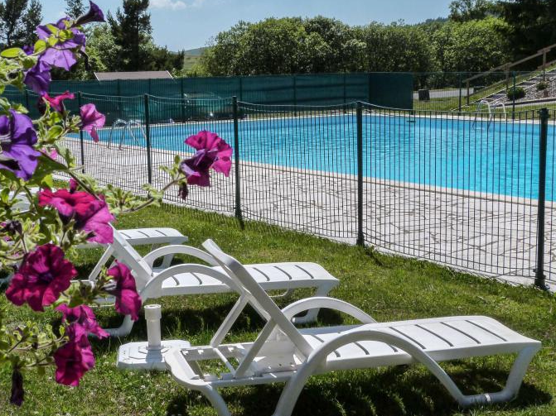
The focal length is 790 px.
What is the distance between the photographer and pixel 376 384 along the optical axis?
15.2ft

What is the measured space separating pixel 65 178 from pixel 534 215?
7.86 m

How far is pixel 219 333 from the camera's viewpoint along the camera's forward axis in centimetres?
469

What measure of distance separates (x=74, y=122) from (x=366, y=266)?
505 cm

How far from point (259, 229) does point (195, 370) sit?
4.32 meters

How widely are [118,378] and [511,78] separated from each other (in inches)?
1124

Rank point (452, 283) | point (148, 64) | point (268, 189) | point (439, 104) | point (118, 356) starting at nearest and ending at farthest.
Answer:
1. point (118, 356)
2. point (452, 283)
3. point (268, 189)
4. point (439, 104)
5. point (148, 64)

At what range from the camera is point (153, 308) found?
473cm

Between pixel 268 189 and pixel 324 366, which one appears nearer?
pixel 324 366

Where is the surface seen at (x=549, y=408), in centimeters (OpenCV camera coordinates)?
(145, 107, 422)

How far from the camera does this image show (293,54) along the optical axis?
42.4 meters

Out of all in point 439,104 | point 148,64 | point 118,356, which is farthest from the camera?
point 148,64

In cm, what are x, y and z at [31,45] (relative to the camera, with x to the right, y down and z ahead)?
(-80, -53, 253)

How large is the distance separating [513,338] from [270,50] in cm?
3895

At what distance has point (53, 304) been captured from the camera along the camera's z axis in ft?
6.96

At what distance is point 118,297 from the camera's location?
2.02m

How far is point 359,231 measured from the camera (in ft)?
26.6

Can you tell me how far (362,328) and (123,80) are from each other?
2406 centimetres

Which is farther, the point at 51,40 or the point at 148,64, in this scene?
the point at 148,64

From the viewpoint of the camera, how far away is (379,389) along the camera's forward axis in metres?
4.54

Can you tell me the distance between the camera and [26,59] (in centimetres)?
226

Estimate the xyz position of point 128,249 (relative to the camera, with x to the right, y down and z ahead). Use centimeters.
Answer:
(-112, 31, 585)

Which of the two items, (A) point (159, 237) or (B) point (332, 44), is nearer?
(A) point (159, 237)
